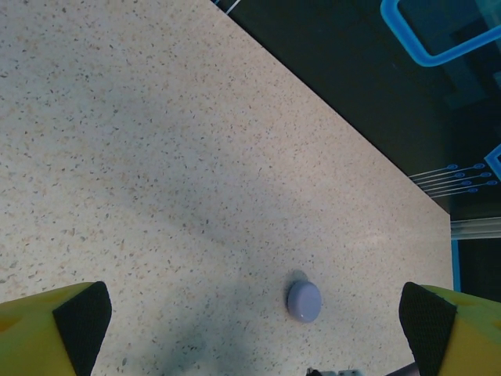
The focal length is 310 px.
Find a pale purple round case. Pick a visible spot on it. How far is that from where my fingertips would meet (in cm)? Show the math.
Where the fingertips would meet: pixel (254, 299), depth ≈ 9.3 cm
Pale purple round case: pixel (304, 301), depth ≈ 36.1 cm
Ahead = object depth - fingertip depth = 36.1 - 9.3 = 26.8 cm
Right of the fingertips ≈ 6.3 cm
Down from the fingertips ≈ 10.1 cm
Total distance = √(ahead² + right² + down²) = √(26.8² + 6.3² + 10.1²) = 29.3 cm
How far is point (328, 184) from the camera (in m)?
0.468
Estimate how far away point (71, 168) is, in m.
0.249
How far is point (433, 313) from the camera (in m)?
0.079
